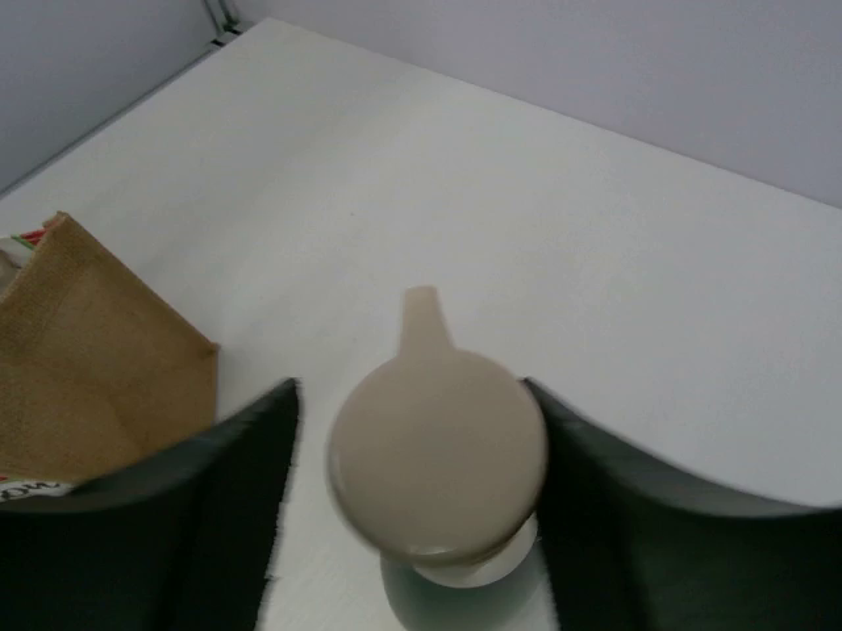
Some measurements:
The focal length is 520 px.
- On which side, left or right, of the fingers is the canvas bag at (109, 375)? Tell me briefly.
- Should be left.
- Would the canvas bag at (109, 375) remain out ahead of the end effector after it moves 10 cm forward? (yes/no)
- No
